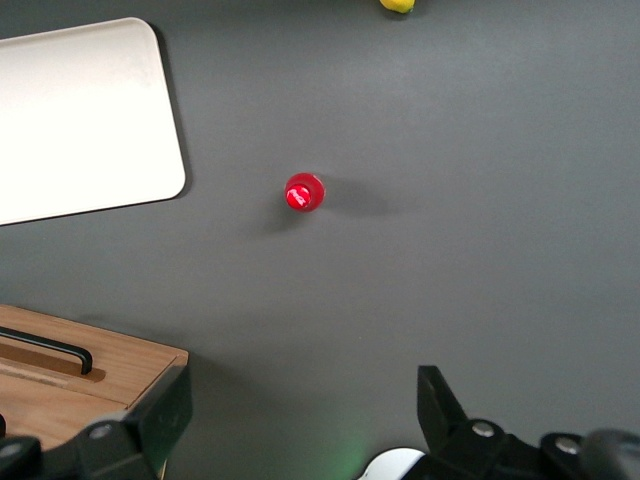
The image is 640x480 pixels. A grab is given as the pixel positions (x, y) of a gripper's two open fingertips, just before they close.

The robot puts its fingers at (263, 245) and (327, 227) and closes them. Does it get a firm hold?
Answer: No

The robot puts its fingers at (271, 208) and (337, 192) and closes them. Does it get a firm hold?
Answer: Yes

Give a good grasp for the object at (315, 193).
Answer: [[296, 171], [312, 221]]

